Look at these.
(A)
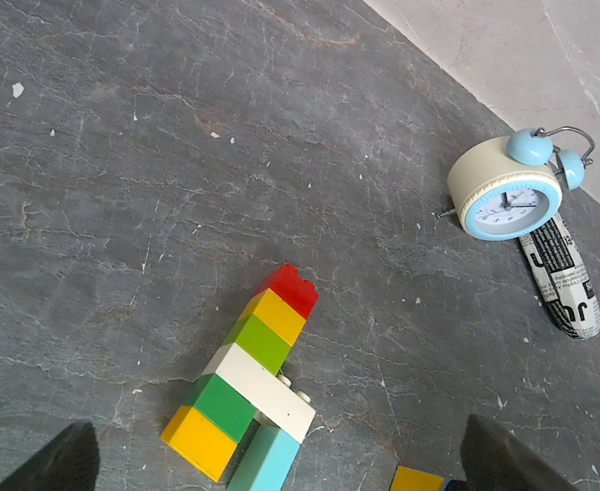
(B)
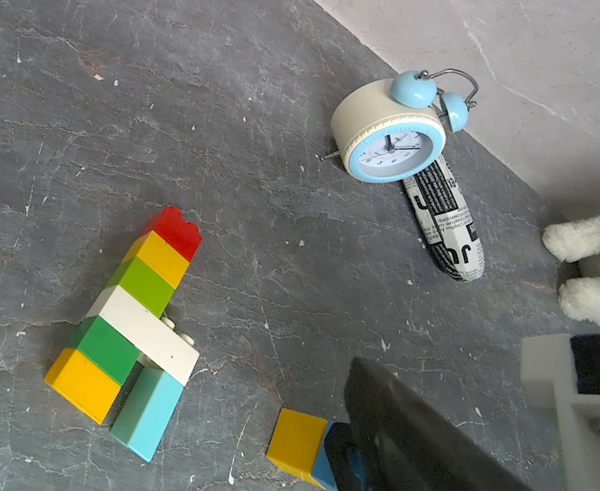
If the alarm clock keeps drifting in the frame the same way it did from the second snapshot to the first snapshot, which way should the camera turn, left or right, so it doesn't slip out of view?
right
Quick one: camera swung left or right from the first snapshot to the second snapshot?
right
